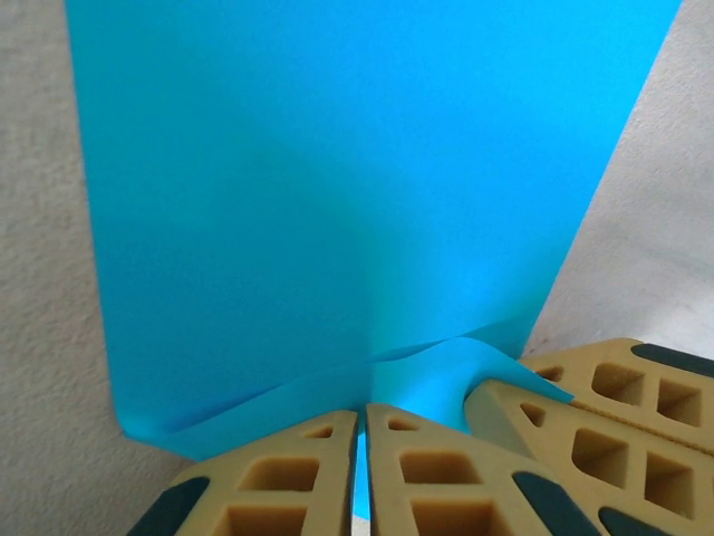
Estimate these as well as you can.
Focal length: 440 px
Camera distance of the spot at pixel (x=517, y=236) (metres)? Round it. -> ~0.09m
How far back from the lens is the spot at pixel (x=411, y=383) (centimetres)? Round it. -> ~10cm
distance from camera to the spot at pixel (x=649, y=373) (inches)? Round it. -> ~4in
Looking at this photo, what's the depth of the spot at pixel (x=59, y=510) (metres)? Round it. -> ~0.06m
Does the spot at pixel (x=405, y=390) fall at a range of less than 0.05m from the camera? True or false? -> false
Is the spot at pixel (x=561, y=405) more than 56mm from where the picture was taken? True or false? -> true
